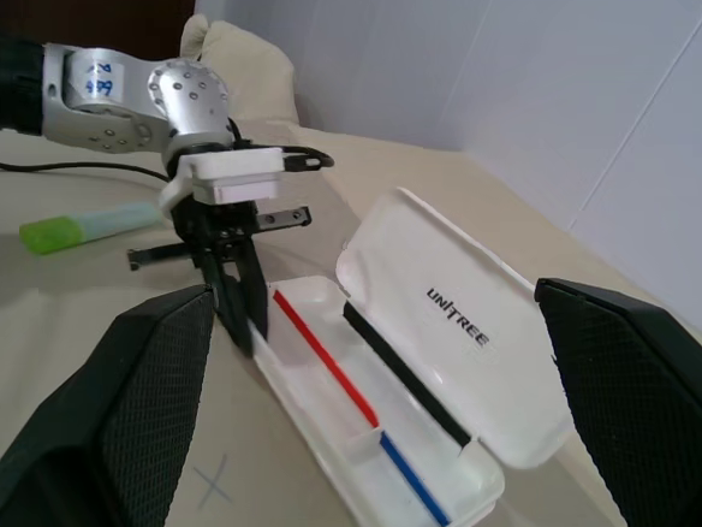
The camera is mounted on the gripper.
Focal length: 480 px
Tell me the distance from the viewpoint to the spot at (x=189, y=508).

21.8 cm

What's the distance to the spot at (x=97, y=113) from the camera position?

28.1 cm

Depth to the spot at (x=587, y=270), please.

60.1 cm

Checking: how far is the spot at (x=67, y=339) from my camera right now?

26.9 cm

Depth-wise, which is further back, the spot at (x=631, y=513) or the spot at (x=688, y=83)?

the spot at (x=688, y=83)

Under 17 cm from the camera, the spot at (x=654, y=336)? Write 1 for yes and 0 for no.

1

